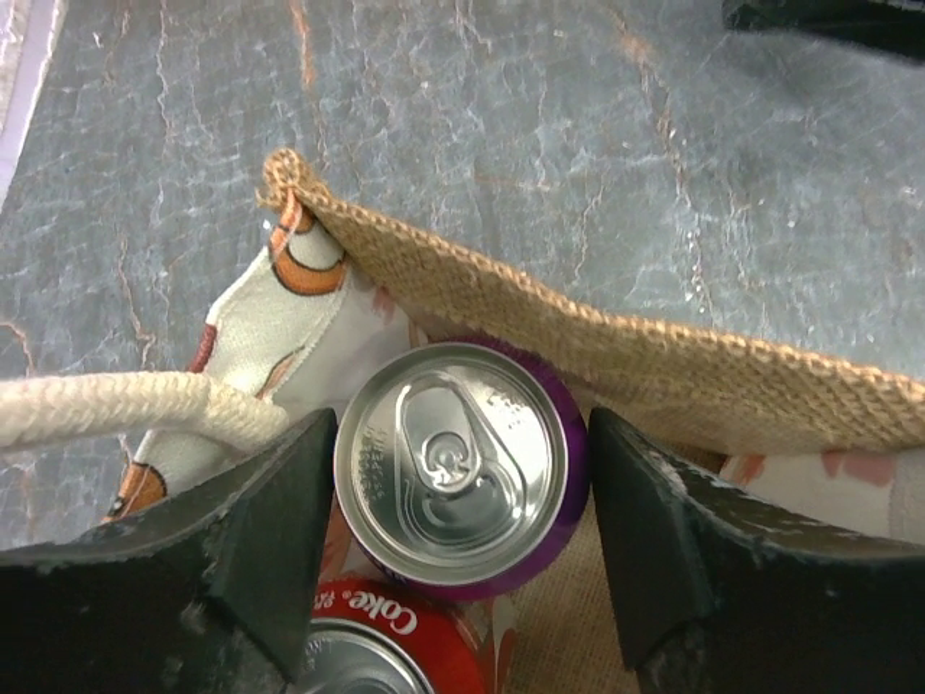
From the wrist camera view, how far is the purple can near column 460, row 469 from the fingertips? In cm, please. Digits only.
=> 2.9
